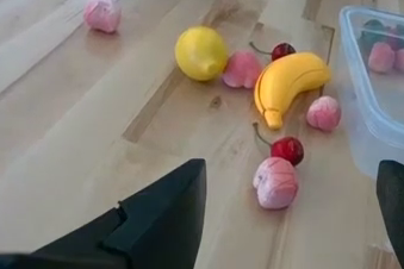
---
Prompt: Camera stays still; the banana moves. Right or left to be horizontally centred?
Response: Left

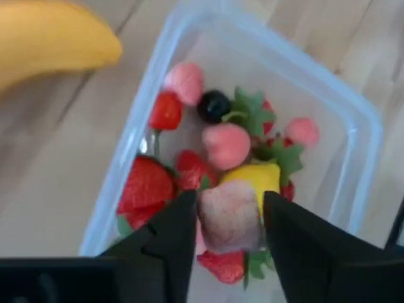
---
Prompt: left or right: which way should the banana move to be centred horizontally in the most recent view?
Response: Right

